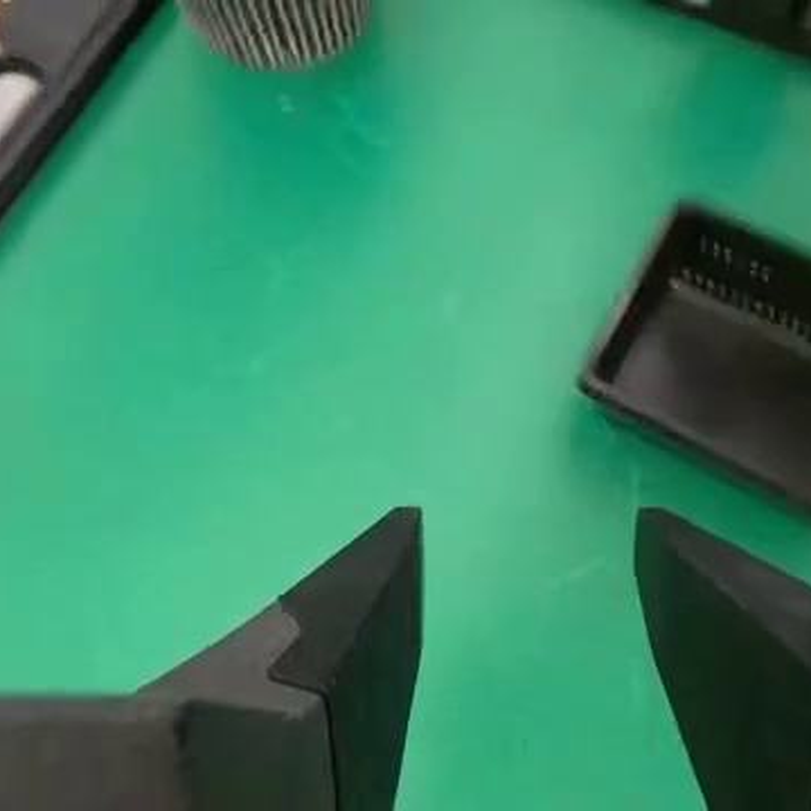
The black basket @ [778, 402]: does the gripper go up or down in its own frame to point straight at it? Down.
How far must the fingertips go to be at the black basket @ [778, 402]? 0.310 meters.
